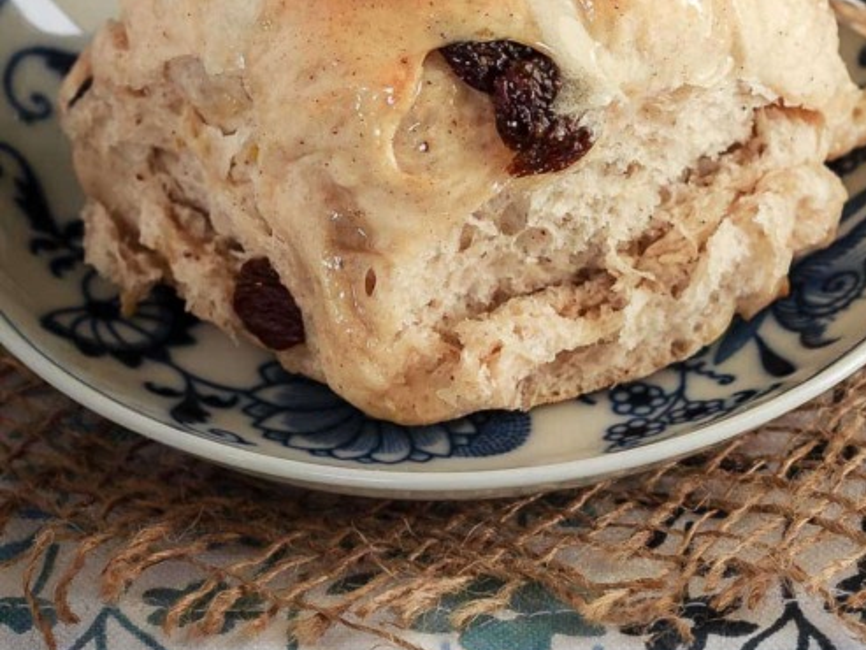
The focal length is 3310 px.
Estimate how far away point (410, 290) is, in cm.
35.7
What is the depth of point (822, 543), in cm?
36.3
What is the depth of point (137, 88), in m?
0.38
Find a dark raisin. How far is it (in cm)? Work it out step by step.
Pixel: (522, 102)
Edge pixels: (469, 43), (570, 166)
Apparent size = sqrt((570 - 469)**2 + (166 - 43)**2) = 159 px
Real size ~ 1.7 cm
Depth = focal length * real size / apparent size = 3310 * 1.7 / 159 = 35.4 cm
